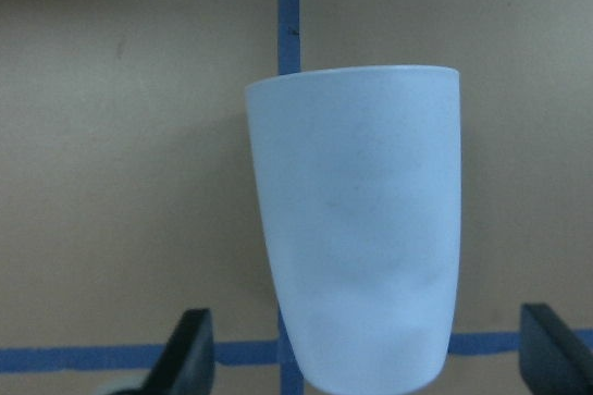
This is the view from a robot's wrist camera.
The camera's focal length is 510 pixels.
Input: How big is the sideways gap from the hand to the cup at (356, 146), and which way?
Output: left by 0.002m
